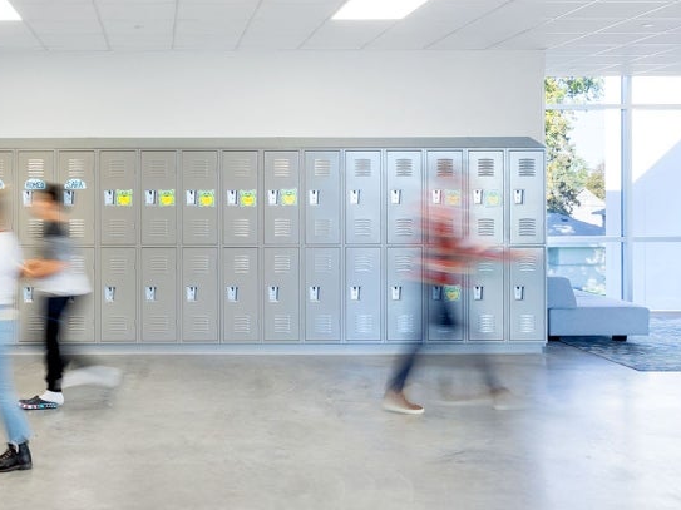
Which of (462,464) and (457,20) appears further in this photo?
(457,20)

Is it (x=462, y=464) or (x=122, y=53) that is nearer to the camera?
(x=462, y=464)

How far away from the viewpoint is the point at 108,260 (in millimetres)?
7107

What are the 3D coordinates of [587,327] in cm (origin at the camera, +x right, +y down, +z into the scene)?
(217, 65, 820)

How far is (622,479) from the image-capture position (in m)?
3.97

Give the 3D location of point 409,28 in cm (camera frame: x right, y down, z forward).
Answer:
(50, -169, 670)

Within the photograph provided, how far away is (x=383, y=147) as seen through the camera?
7.38 metres

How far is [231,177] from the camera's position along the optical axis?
285 inches

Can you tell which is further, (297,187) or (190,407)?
(297,187)

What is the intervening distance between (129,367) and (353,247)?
2091 millimetres

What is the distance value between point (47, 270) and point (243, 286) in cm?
282

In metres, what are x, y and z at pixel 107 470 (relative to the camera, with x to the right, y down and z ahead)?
(-1.04, 0.96, 3.84)

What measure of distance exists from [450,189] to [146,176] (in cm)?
247

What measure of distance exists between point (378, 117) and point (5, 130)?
10.4ft

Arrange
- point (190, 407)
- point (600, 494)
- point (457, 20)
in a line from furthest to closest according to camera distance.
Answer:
point (457, 20)
point (190, 407)
point (600, 494)

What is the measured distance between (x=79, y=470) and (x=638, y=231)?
334 inches

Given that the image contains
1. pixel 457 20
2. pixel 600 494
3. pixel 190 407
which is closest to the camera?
pixel 600 494

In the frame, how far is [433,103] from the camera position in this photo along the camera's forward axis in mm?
7693

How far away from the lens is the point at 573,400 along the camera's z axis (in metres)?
5.66

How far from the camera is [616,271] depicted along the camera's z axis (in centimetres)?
1076

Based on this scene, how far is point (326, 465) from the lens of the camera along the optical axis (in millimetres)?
4043

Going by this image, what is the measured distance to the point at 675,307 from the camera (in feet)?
35.9

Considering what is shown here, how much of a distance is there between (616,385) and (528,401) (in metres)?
0.93
